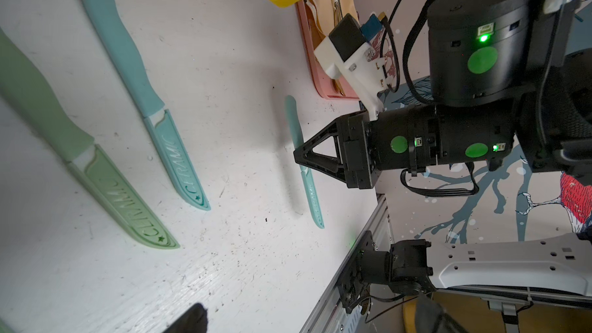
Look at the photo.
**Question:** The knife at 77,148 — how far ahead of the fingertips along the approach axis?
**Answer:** 0.069 m

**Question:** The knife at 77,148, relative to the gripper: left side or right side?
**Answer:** left

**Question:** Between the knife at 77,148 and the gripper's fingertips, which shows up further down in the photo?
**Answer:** the gripper's fingertips

